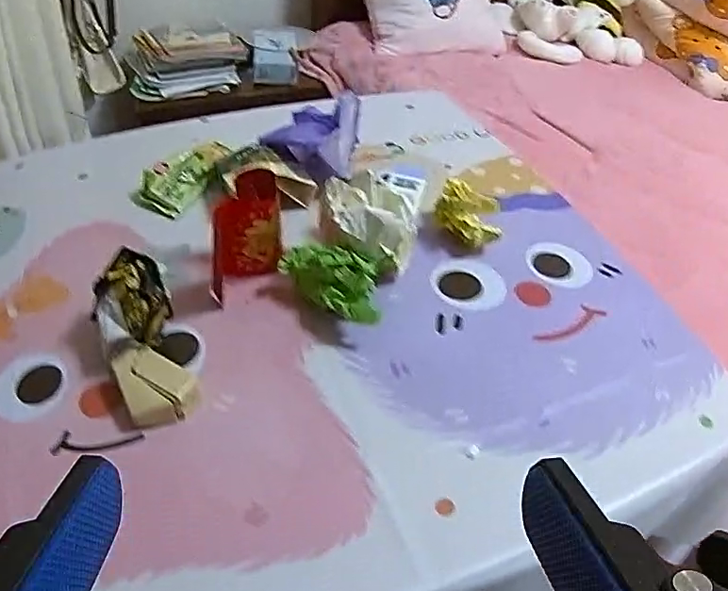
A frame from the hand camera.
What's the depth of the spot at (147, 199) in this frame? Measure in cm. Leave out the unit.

60.9

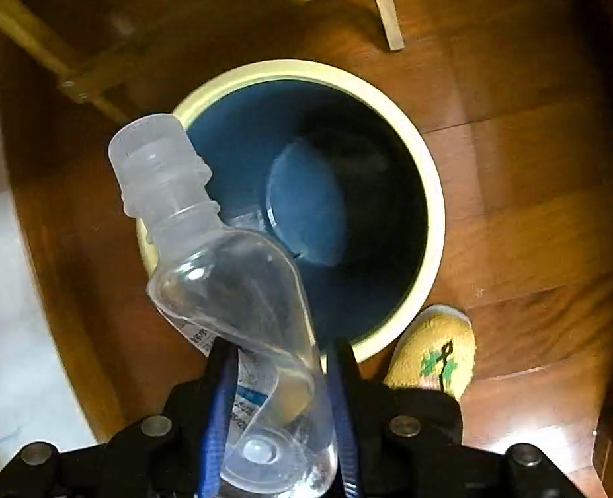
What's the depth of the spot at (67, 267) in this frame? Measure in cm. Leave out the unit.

68.9

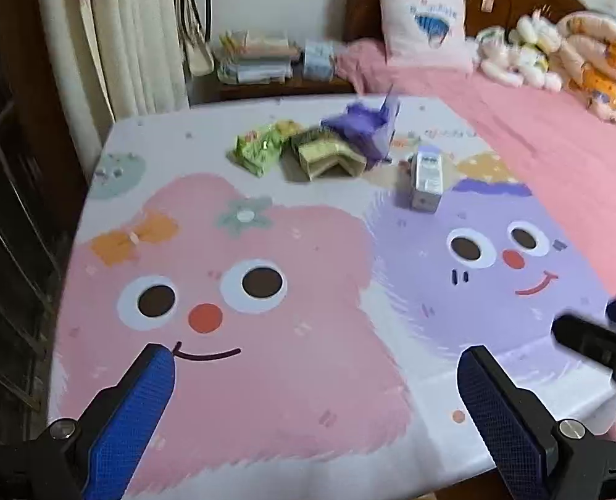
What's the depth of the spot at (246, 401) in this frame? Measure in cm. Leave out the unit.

31.6

